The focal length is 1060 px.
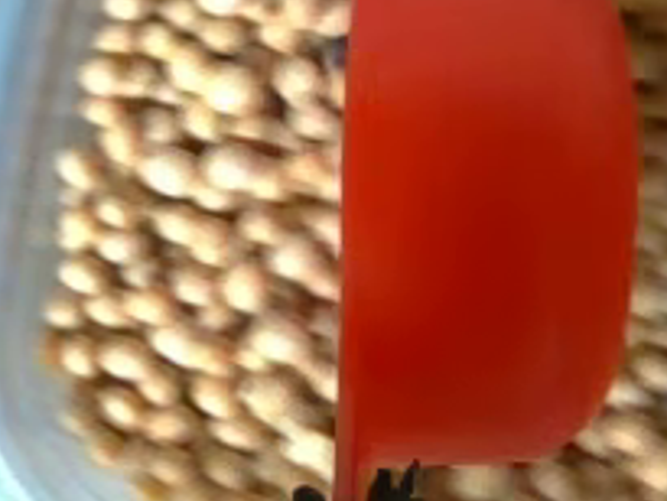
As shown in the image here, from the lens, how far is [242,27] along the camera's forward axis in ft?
0.484

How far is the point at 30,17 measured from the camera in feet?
0.438

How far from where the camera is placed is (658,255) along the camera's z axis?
0.522 ft

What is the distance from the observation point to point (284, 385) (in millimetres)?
153

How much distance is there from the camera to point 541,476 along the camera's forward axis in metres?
0.158

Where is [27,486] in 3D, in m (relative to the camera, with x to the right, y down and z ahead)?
(-0.040, 0.031, 0.139)

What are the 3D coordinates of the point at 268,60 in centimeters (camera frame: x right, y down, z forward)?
(-0.9, -2.7, 14.9)

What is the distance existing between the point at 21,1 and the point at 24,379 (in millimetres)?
50

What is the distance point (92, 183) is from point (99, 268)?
0.039ft

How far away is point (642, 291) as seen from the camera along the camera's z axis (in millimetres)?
160

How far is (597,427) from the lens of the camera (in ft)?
0.525

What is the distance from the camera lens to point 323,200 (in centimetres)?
15.2

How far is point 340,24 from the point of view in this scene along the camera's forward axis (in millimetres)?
146

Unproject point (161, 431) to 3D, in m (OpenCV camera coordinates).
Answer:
(-0.024, 0.025, 0.150)
